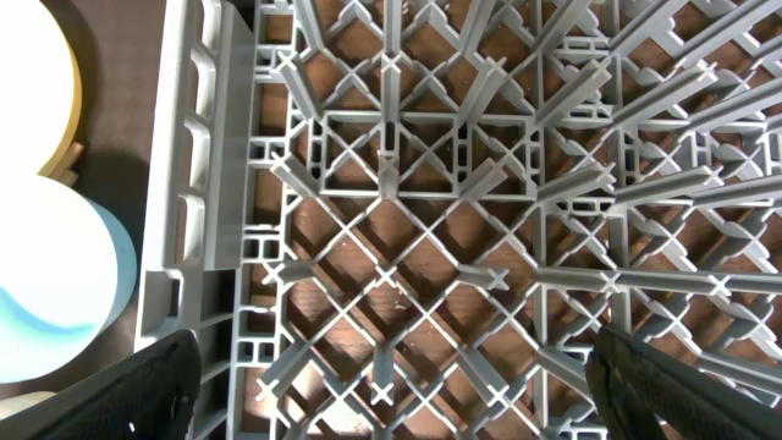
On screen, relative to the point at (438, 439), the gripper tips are higher.
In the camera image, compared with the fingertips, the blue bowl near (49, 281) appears higher.
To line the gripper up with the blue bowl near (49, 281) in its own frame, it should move 9 inches left and 3 inches down.
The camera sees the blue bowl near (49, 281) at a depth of 11 inches.
